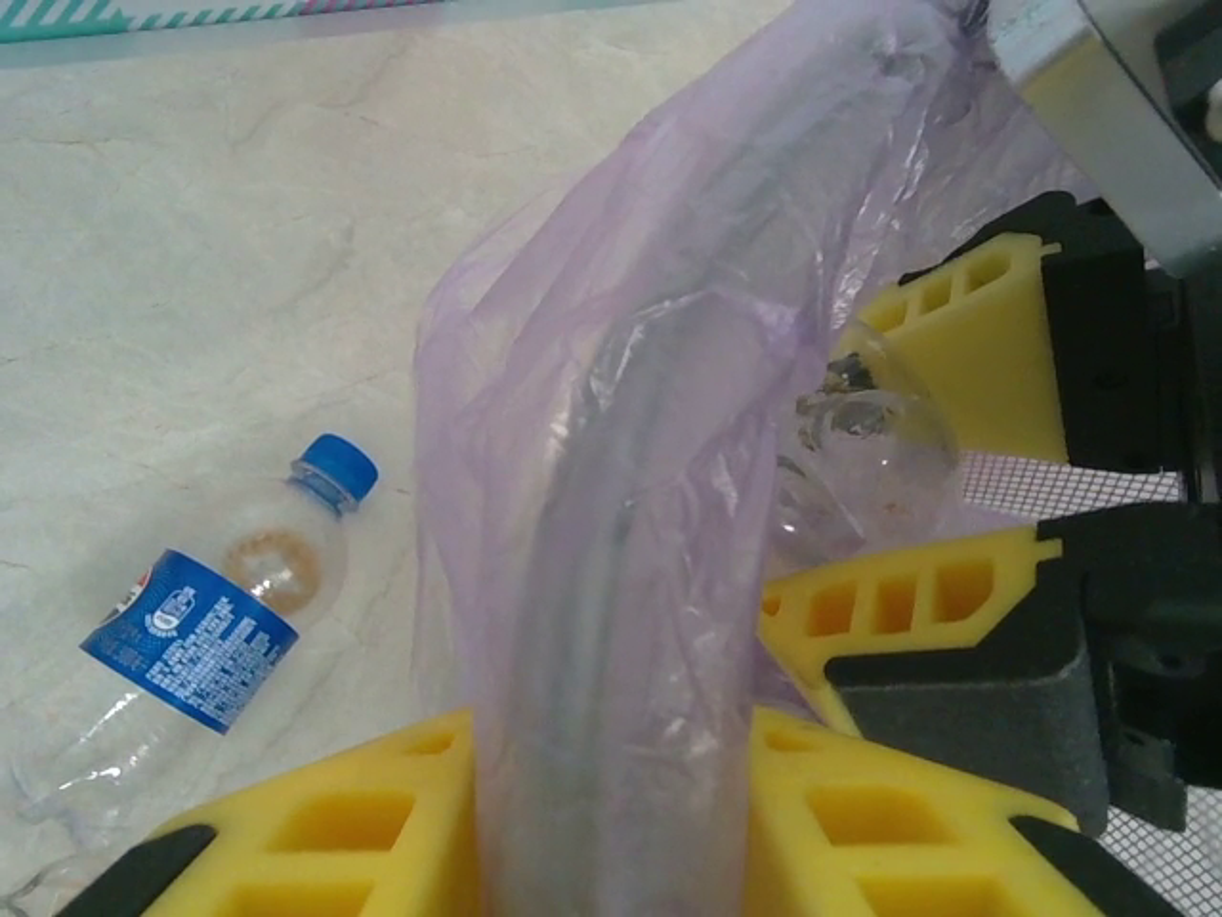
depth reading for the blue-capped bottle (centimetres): 24.4
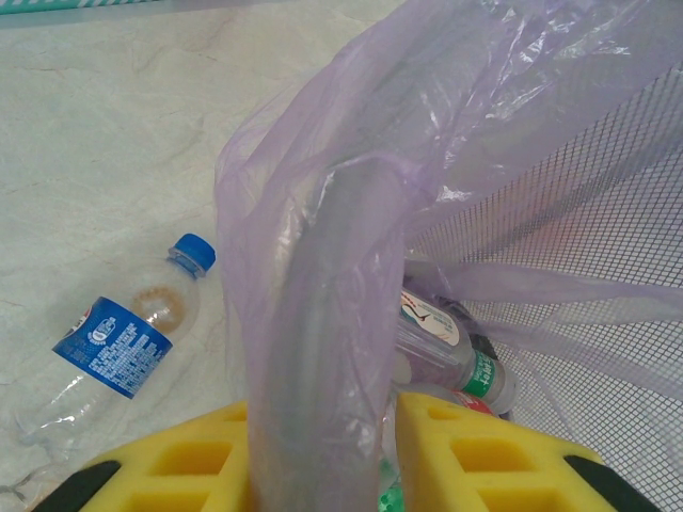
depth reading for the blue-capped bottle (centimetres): 24.5
